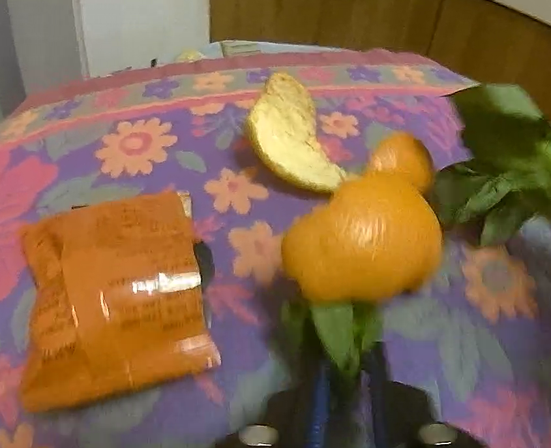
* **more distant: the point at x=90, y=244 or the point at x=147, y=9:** point at x=147, y=9
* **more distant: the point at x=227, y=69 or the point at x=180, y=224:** point at x=227, y=69
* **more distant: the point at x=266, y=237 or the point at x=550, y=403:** point at x=266, y=237
